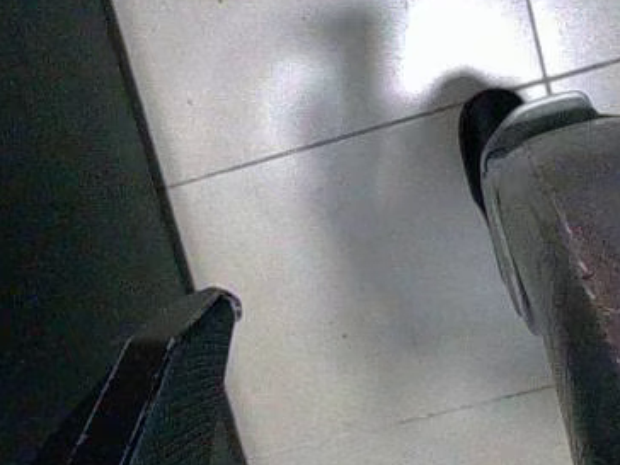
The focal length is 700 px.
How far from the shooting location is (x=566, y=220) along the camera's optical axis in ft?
0.553

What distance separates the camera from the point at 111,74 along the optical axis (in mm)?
607

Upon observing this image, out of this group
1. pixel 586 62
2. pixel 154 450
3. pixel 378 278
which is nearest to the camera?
pixel 154 450

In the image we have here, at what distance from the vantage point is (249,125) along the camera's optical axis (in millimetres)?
638

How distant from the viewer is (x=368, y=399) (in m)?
0.686

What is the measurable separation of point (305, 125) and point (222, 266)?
6.21 inches

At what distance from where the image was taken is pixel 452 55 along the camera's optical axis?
1.939 ft

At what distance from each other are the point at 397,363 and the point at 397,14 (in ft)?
1.068

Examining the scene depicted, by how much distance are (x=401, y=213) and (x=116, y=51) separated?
0.937 ft

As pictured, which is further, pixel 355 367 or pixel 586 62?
pixel 355 367

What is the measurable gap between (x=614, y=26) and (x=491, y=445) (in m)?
0.413

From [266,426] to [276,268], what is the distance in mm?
167

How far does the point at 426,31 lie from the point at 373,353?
30.5cm

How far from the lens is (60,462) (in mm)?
77

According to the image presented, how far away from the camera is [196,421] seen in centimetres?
9.6

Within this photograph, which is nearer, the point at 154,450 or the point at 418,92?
the point at 154,450

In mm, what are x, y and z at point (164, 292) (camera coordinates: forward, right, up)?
(625, -125, -52)

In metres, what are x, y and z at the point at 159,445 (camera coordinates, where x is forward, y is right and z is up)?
(0.082, -0.017, -0.024)

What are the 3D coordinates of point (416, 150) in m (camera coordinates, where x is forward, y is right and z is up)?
(0.618, 0.096, 0.073)

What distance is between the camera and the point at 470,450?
68.4 cm

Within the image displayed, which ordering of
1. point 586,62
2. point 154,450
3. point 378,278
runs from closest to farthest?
point 154,450, point 586,62, point 378,278

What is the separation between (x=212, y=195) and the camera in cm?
66.1
